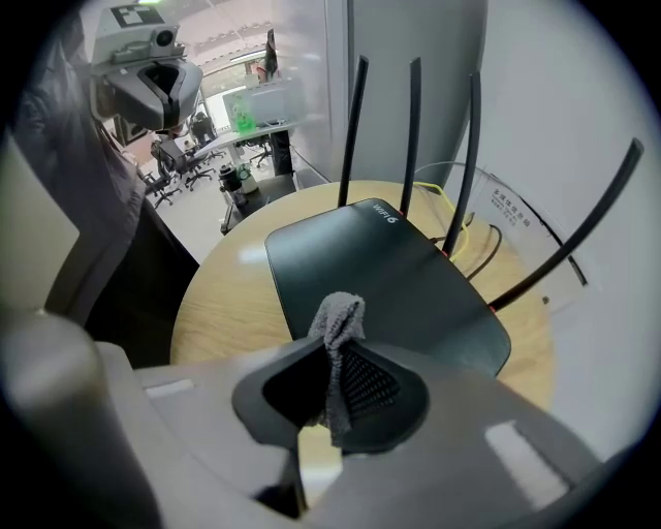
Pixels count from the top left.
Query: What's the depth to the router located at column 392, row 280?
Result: 138 mm
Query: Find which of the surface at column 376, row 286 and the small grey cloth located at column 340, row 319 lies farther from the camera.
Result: The surface at column 376, row 286
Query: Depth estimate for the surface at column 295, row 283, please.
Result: 140 mm
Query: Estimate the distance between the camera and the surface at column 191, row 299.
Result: 179 mm
